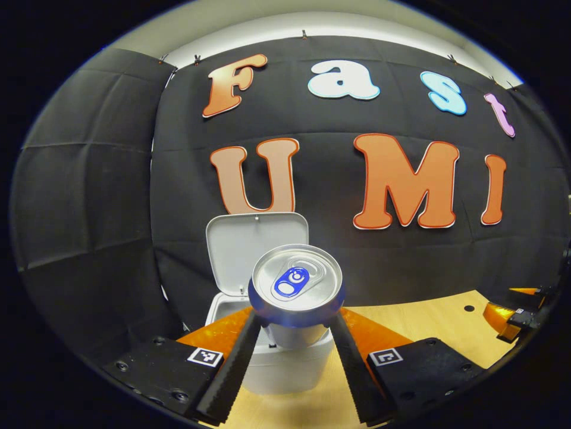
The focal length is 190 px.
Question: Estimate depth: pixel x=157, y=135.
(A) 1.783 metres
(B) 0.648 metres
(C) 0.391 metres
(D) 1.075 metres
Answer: B

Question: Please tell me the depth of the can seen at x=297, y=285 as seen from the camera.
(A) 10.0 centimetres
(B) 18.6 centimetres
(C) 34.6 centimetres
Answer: A

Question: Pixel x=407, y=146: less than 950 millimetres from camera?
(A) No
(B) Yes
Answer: B

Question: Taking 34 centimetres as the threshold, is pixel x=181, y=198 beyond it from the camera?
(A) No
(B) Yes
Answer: B

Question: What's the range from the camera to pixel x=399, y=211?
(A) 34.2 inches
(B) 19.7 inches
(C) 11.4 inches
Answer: B

